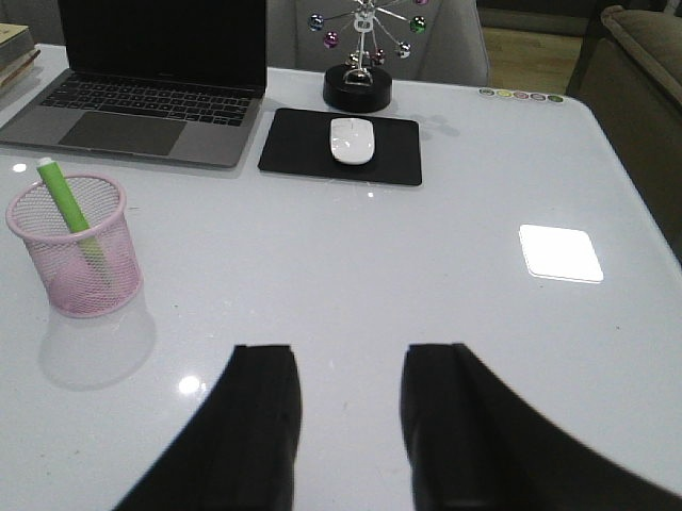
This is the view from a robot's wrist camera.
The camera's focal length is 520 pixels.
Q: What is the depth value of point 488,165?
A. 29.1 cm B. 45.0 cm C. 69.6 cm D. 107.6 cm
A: C.
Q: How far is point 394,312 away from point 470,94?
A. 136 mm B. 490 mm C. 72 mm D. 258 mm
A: B.
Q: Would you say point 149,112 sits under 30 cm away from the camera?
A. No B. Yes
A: A.
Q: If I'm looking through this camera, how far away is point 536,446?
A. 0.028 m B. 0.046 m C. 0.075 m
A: C.
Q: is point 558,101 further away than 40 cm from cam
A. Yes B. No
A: A.
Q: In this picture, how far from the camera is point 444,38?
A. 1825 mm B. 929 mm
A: B.
